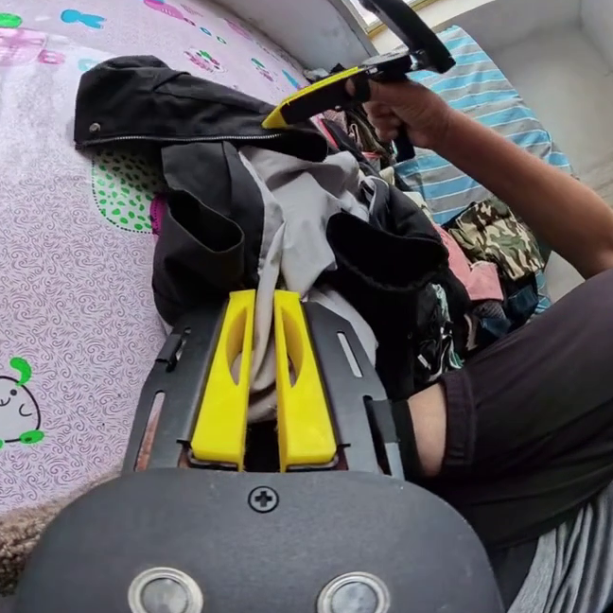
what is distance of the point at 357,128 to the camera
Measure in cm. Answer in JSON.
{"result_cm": 111.3}
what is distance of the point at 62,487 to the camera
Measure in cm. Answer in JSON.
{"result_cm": 11.8}
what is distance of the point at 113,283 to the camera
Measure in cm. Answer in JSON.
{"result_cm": 20.2}
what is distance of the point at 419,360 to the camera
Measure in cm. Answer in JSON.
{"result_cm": 63.6}
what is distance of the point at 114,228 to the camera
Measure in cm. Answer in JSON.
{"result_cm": 21.4}
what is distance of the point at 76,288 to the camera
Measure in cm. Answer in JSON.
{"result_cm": 17.1}
